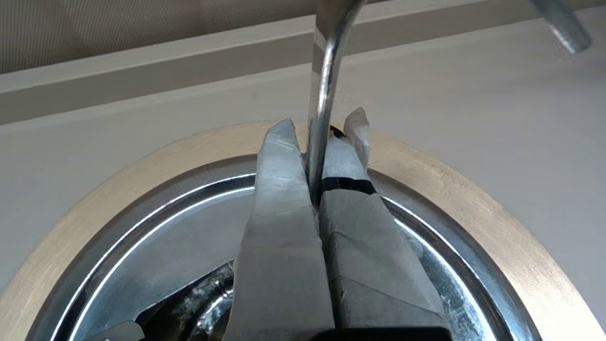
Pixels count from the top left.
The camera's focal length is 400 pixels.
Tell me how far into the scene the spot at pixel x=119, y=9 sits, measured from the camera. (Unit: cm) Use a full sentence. From where the picture was taken, the spot at pixel x=119, y=9 is about 22.5 centimeters away.
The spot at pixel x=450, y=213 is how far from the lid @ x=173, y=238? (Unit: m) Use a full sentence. The actual distance between the lid @ x=173, y=238 and the spot at pixel x=450, y=213 is close to 0.148 meters.
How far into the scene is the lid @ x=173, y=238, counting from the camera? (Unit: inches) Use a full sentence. The camera is separated from the lid @ x=173, y=238 by 8.2 inches.
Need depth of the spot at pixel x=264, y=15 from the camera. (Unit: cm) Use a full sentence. The spot at pixel x=264, y=15 appears at a camera distance of 25.7 centimeters.
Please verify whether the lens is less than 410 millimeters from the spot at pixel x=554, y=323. Yes
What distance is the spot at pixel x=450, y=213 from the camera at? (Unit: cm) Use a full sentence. In this image, the depth of the spot at pixel x=450, y=213 is roughly 22.3 centimeters.
